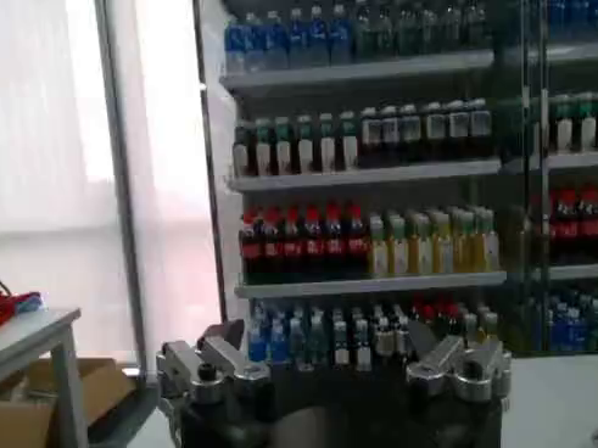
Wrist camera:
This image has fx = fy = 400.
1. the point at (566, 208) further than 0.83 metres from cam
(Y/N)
Y
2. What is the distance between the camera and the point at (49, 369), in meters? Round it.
1.9 metres
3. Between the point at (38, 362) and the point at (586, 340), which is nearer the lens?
The point at (586, 340)
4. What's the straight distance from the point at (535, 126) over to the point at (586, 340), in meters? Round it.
0.7 metres
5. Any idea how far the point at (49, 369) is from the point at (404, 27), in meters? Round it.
2.2 metres
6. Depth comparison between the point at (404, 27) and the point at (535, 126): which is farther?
The point at (404, 27)
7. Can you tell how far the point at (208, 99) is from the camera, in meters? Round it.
1.2 metres
